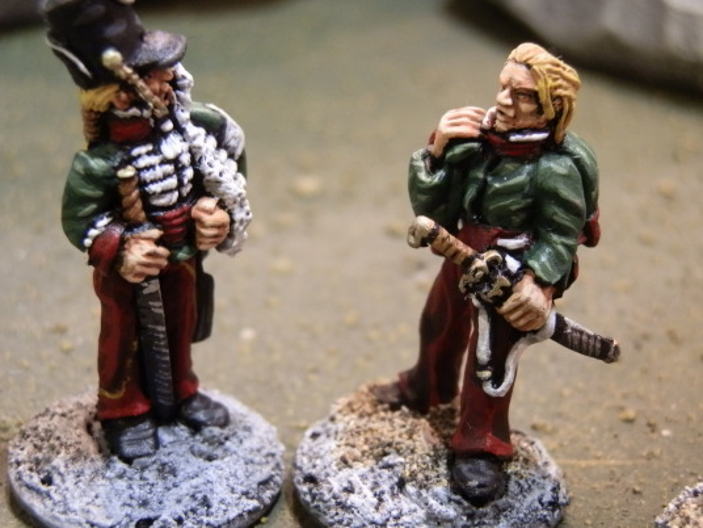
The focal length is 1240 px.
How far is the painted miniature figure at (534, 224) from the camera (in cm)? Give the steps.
Opposite edges: (529, 44), (470, 504)
Physical size ≈ 3.4 cm
Size in the image = √((529 - 470)² + (504 - 44)²) = 464 px
Depth = focal length × physical size / size in the image = 1240 × 3.4 / 464 = 9.1 cm
